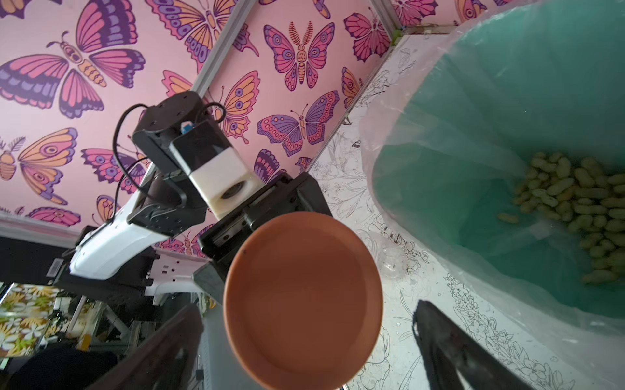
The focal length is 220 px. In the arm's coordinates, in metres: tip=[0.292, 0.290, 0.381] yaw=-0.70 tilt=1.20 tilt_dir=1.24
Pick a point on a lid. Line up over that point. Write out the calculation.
Lid: pixel (303, 300)
Spot straight below the gripper: (333, 320)
Offset right in the image ≈ -0.009 m
Offset up in the image ≈ 0.008 m
Image right, in the arm's axes = (cos(yaw), sin(yaw)) = (cos(-0.70), sin(-0.70)) = (0.765, -0.644)
Image up, in the arm's axes = (-sin(yaw), cos(yaw)) = (0.644, 0.765)
Move = offset right × image right + offset up × image up = -0.009 × (0.765, -0.644) + 0.008 × (0.644, 0.765) = (-0.002, 0.012) m
Goal = tip + move = (0.292, 0.290) + (-0.002, 0.012) = (0.290, 0.302) m
Distance to move = √((-0.002)² + 0.012²) = 0.012 m
Lined up before moving (within 0.02 m)? 0.012 < 0.02, so yes
